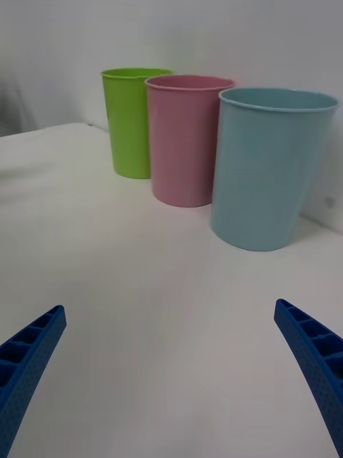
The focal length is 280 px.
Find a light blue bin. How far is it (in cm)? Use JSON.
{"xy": [267, 172], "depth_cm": 38.0}
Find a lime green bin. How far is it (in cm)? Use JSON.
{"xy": [133, 122], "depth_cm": 58.9}
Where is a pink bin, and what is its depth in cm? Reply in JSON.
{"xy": [186, 143], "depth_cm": 49.2}
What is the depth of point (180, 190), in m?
0.551
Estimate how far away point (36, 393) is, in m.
0.278
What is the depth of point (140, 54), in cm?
69.9
